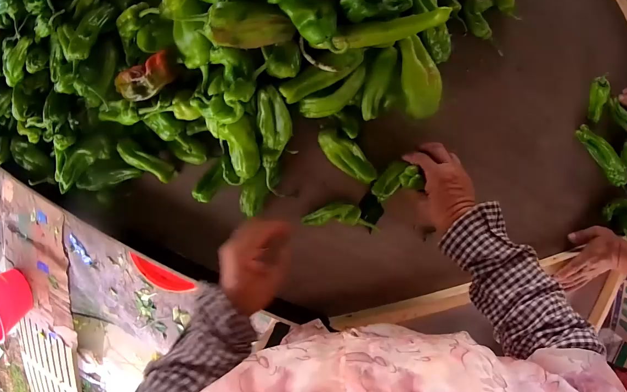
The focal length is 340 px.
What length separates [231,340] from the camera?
0.323 meters

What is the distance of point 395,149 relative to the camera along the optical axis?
473 millimetres

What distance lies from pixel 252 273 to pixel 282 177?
184 millimetres

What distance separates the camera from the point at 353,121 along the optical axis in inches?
18.03

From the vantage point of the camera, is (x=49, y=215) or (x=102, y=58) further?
(x=49, y=215)

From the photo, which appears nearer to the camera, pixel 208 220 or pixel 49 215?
pixel 208 220

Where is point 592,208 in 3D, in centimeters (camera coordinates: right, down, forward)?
(54.7, 1.0, 50.0)

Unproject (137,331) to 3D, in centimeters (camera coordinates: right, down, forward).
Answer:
(-80.0, 57.2, 126.7)

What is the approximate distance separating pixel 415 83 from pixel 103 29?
1.463 ft

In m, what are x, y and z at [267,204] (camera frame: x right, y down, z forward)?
(-0.069, 0.012, 0.502)

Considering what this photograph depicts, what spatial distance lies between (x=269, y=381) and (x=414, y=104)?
35.5 cm

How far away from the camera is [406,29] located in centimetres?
33.6

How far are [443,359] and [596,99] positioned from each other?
53.8cm

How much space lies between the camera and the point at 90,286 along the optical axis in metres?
1.246

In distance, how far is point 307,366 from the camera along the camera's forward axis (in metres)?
0.235

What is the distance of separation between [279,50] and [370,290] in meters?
0.390

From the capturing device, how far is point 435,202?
397mm

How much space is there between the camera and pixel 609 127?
47.0 centimetres

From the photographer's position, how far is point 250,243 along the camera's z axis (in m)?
0.346

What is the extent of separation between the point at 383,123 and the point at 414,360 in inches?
13.03
